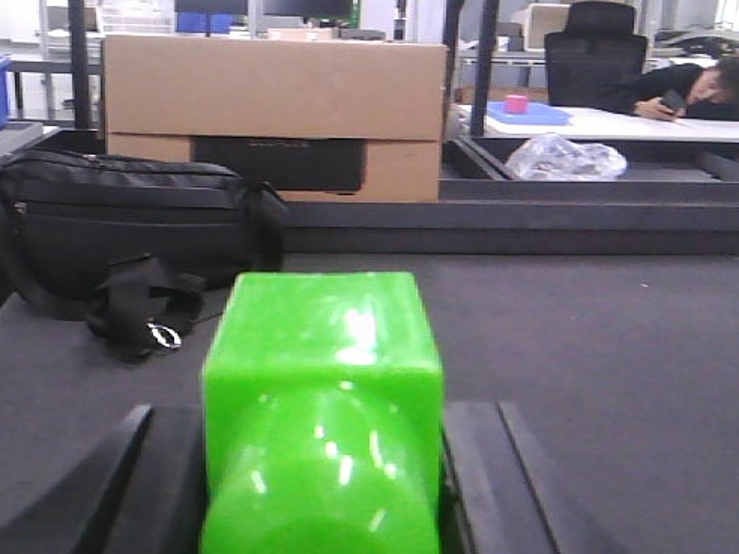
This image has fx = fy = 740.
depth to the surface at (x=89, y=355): 0.722 m
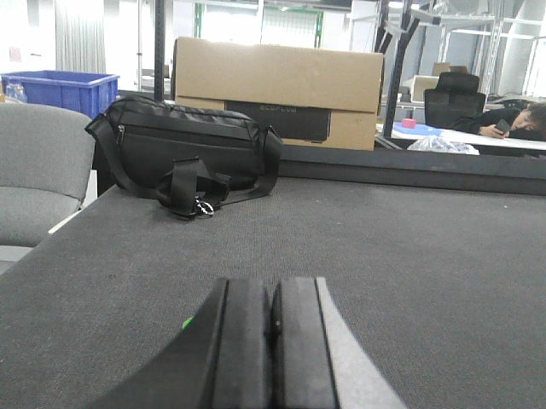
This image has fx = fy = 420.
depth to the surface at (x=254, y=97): 0.907 m
